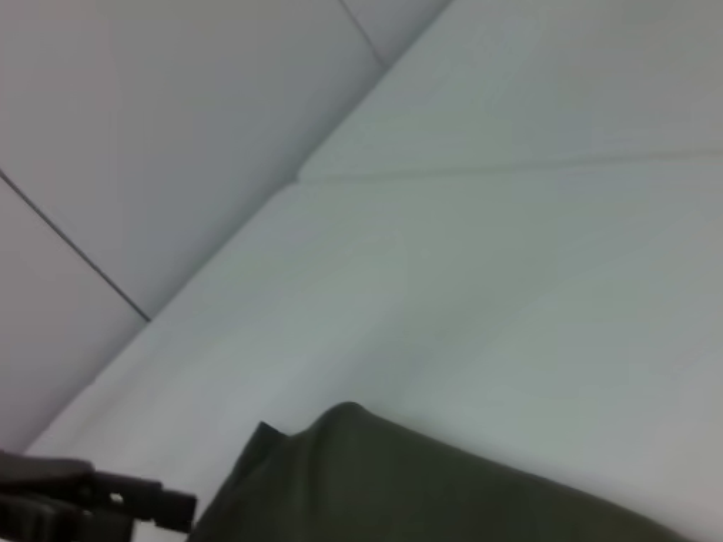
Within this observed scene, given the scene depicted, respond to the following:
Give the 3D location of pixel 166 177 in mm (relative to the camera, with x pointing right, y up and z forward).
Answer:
(-193, 93, 862)

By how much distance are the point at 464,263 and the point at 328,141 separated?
1.301 ft

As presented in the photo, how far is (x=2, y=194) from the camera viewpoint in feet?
2.563

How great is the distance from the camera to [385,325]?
561mm

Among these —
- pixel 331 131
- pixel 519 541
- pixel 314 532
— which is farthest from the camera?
pixel 331 131

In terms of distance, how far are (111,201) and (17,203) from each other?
0.275 ft

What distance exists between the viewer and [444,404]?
462 millimetres

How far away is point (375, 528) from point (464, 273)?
0.678 feet

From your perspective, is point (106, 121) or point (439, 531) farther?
point (106, 121)

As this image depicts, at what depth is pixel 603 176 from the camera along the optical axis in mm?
532

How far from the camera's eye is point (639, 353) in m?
0.400

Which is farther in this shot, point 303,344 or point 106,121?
point 106,121

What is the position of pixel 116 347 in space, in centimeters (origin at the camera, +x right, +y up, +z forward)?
(-23.9, -7.5, 85.1)

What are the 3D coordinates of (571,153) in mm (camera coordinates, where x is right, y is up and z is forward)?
(140, 79, 578)

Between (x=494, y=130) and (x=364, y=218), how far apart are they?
0.416 feet

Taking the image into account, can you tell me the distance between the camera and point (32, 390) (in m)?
0.817

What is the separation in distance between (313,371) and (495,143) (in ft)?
0.755

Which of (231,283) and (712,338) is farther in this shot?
(231,283)

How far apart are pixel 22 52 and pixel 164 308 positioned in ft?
0.875

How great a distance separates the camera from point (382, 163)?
2.546 feet

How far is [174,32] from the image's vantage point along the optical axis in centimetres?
84.8

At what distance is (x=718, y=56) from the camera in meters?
0.555

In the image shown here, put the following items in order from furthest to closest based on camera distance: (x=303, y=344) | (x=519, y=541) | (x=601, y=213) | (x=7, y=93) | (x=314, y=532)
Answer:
(x=7, y=93) → (x=303, y=344) → (x=601, y=213) → (x=314, y=532) → (x=519, y=541)
